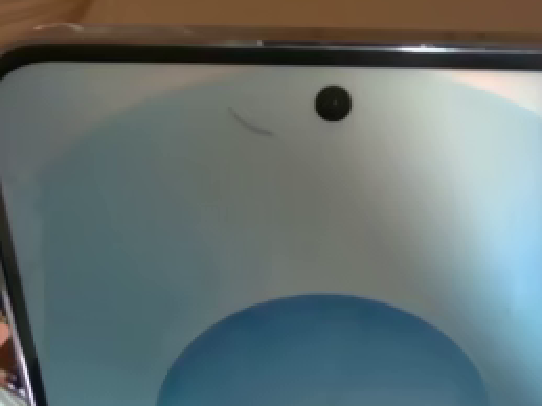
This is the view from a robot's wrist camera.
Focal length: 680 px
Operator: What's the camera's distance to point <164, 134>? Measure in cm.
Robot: Roughly 6.9 centimetres.
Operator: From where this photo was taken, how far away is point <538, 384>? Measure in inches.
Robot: Roughly 2.9 inches.
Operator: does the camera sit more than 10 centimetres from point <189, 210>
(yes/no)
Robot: No.
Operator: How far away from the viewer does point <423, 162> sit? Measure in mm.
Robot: Roughly 68 millimetres.
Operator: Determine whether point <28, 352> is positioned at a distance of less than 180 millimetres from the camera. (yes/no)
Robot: Yes.
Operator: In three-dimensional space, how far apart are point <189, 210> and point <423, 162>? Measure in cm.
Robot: Roughly 2.4 centimetres.
